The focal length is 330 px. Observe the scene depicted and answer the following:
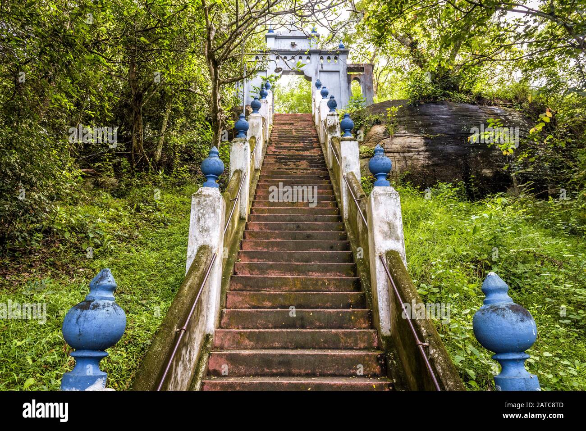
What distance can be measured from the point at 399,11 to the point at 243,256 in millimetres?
4819

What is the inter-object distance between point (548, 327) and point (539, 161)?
6878 millimetres

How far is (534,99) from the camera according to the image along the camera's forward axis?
11633 millimetres

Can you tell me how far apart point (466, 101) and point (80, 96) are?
11.9 m

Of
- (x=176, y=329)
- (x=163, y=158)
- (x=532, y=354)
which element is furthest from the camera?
(x=163, y=158)

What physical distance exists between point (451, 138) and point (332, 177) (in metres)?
4.89

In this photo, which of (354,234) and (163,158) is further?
(163,158)

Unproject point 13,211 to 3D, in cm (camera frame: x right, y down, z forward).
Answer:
(-498, -6, 580)

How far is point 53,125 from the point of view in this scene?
23.7 ft

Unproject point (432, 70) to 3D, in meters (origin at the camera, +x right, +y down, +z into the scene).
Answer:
(2.91, -3.03, 6.77)

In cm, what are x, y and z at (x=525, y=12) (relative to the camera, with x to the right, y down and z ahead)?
(336, -294, 471)

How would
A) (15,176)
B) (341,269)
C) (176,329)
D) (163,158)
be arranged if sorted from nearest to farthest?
1. (176,329)
2. (341,269)
3. (15,176)
4. (163,158)

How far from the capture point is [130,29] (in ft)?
24.6

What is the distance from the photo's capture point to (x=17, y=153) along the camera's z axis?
573cm

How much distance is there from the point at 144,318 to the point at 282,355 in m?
2.03

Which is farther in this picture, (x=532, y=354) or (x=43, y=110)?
(x=43, y=110)

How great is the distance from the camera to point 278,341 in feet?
12.3

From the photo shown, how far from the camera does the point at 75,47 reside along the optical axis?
16.6ft

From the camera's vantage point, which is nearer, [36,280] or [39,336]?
[39,336]

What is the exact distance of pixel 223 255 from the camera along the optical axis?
15.0ft

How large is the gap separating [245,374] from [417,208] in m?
5.50

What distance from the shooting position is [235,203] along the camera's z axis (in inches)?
204

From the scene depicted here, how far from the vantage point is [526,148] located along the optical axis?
380 inches
